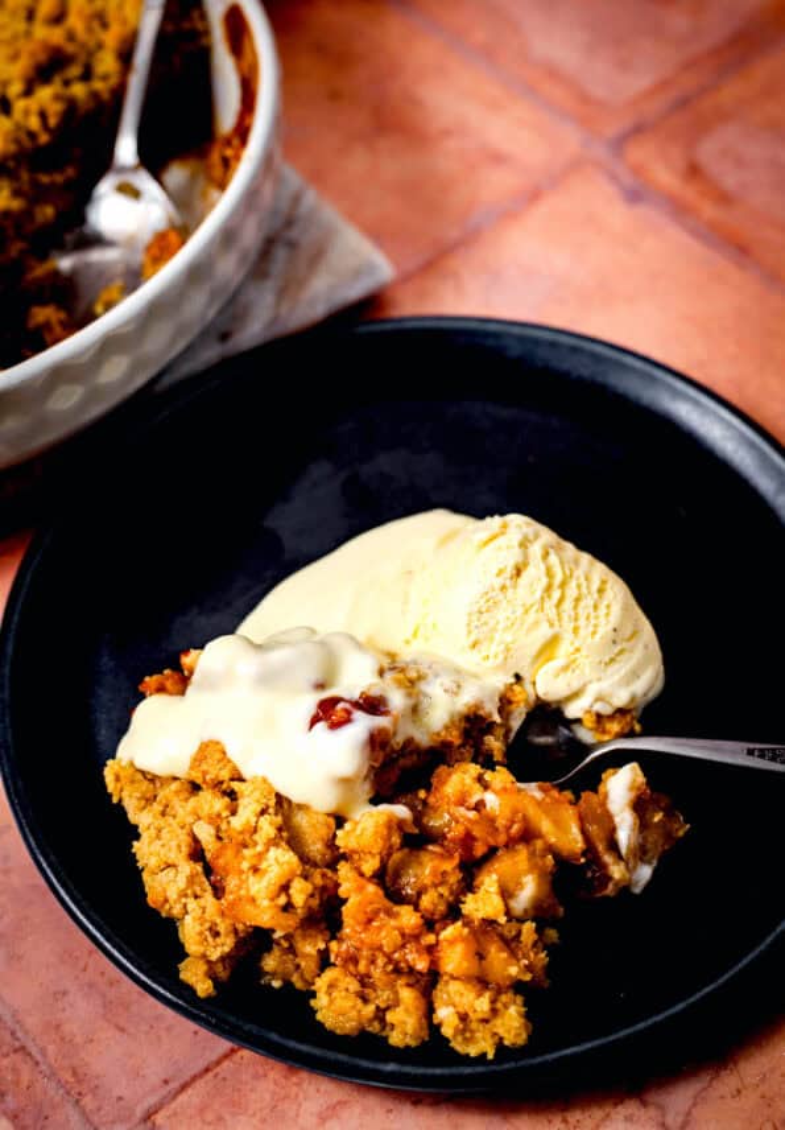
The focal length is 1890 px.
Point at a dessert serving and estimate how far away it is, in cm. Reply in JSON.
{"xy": [399, 776], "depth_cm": 39.5}
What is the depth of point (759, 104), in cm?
55.5
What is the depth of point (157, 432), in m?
0.451
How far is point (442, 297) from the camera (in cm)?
51.1
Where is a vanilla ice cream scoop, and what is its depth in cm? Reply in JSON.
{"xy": [480, 609], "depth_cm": 41.2}
